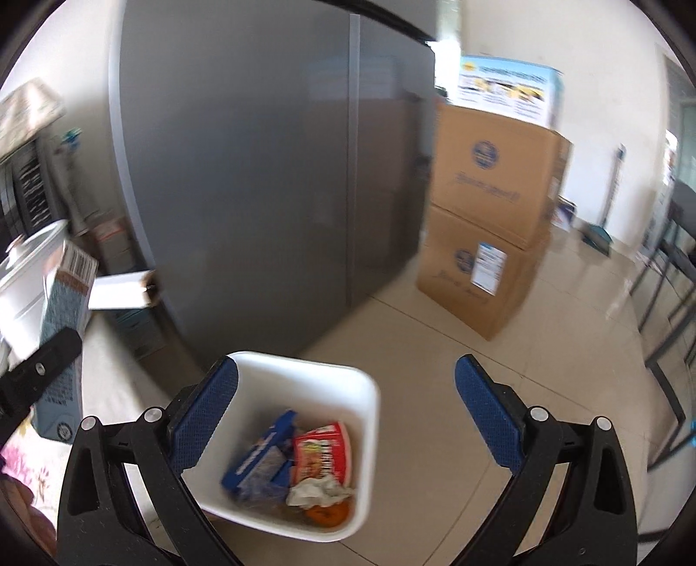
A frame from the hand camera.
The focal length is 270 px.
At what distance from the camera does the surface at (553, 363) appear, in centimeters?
62.7 centimeters

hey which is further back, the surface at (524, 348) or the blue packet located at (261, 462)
The surface at (524, 348)

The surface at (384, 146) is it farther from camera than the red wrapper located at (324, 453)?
Yes

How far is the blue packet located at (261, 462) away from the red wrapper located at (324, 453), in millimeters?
101 millimeters

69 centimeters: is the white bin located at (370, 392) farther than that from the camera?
No

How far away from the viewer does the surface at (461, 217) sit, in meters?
0.667 meters

